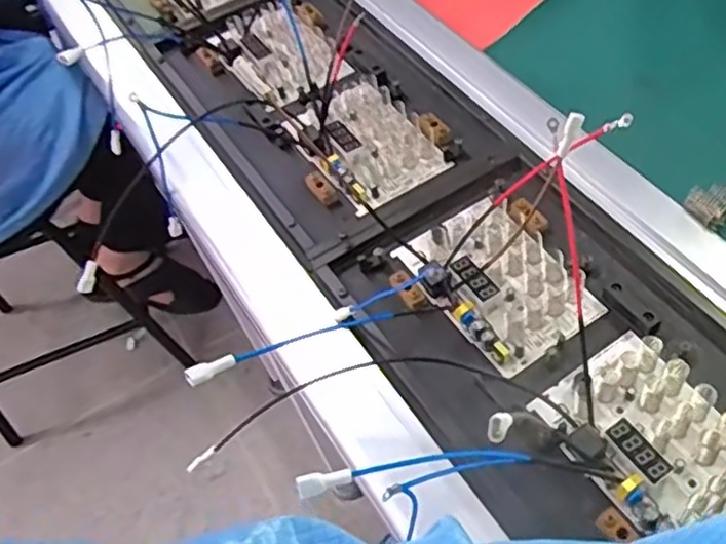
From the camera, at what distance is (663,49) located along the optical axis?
579 mm

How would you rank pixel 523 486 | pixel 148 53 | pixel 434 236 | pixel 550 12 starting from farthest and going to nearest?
pixel 148 53
pixel 550 12
pixel 434 236
pixel 523 486

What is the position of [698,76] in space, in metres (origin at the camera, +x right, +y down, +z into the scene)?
(0.278, -0.163, 0.561)

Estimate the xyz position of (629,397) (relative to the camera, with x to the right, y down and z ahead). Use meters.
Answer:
(0.167, 0.079, 0.427)

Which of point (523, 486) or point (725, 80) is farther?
point (725, 80)

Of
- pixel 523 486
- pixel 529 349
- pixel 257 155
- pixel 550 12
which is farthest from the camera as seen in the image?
pixel 550 12

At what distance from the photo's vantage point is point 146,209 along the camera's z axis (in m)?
1.22

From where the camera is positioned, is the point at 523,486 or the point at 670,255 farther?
the point at 670,255

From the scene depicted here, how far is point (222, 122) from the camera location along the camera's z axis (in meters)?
0.56

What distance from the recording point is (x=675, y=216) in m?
0.50

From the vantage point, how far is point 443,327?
1.610 feet

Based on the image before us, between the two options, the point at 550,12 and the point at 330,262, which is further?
the point at 550,12

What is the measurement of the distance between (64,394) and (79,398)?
0.086 feet

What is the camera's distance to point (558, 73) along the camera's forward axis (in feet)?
1.98

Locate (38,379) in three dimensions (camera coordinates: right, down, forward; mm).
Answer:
(-564, 191, 1369)

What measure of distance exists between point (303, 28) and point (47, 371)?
0.95m

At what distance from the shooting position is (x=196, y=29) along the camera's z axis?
748 mm

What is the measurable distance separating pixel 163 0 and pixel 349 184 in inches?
13.07

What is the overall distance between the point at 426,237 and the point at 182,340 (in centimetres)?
95.8

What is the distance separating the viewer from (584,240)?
1.648 feet

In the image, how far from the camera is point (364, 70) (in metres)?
0.66

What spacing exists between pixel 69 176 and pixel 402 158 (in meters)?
0.60

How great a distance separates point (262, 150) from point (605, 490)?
36.5cm
